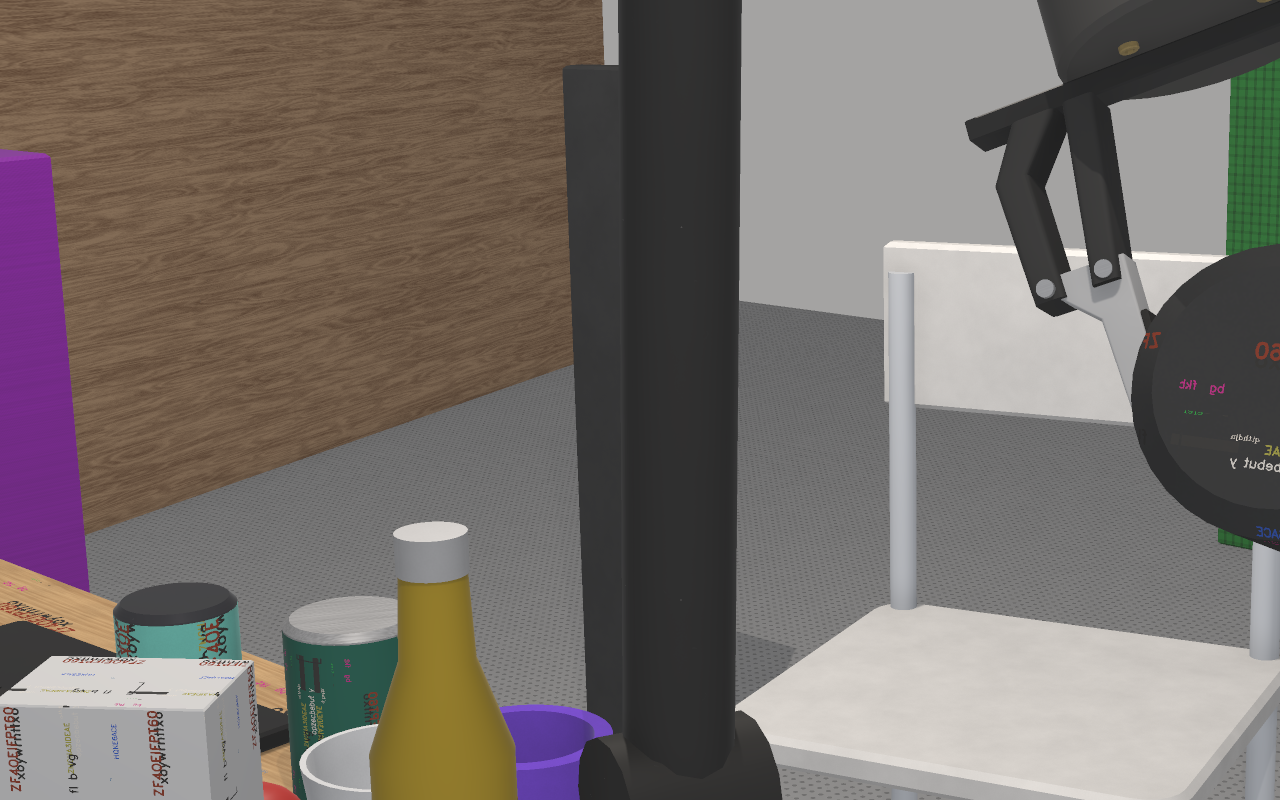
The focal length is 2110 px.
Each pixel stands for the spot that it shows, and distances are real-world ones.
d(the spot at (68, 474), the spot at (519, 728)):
4.0 ft.
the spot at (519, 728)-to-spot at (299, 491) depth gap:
11.5 ft.
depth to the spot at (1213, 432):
1.4 ft.
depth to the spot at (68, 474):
7.4 ft.
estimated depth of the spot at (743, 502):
14.6 ft.
